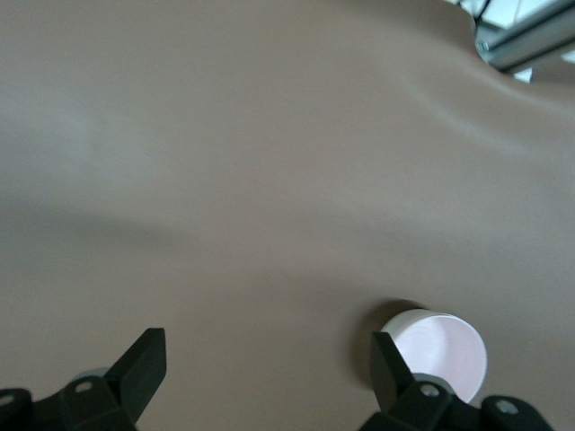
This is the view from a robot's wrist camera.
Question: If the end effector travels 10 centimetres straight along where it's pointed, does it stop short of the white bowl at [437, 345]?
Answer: Yes.

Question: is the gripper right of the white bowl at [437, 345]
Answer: No.

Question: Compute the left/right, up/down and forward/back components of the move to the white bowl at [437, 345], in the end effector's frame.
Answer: 17.4 centimetres right / 9.7 centimetres down / 21.3 centimetres forward.

